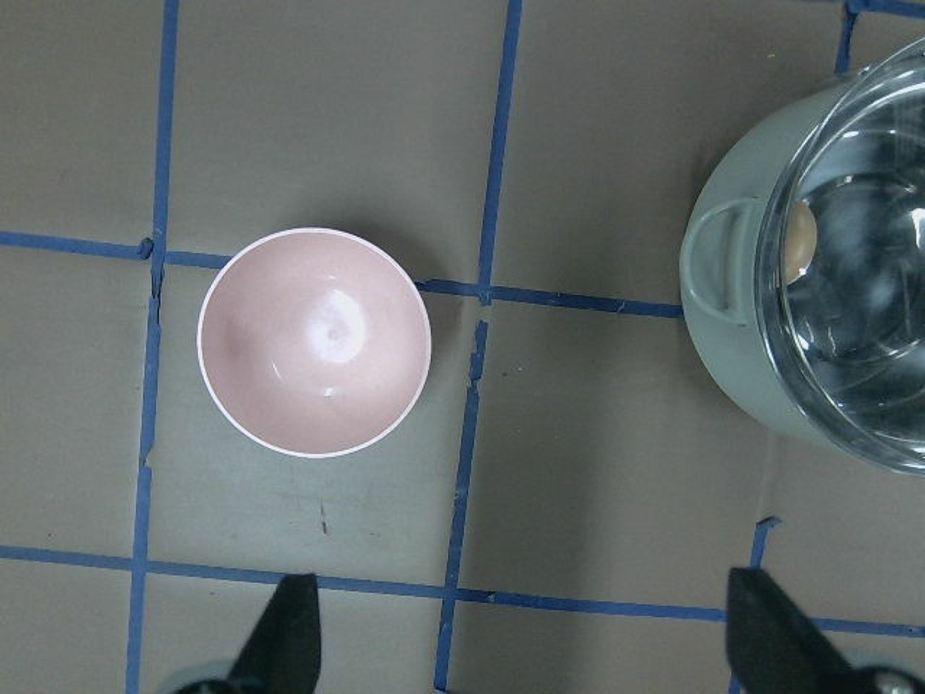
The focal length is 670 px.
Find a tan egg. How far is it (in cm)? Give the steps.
Location: (801, 230)
Edge pixels: (795, 279), (806, 203)
Size in pixels = √((806 - 795)² + (279 - 203)²) = 77 px
Actual size ≈ 4.9 cm
Depth = focal length × actual size / size in pixels = 670 × 4.9 / 77 = 42.6 cm
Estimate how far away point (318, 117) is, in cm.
48.1
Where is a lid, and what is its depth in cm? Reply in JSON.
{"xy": [840, 266], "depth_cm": 46.1}
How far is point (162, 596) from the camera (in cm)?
51.9
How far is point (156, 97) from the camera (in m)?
0.47
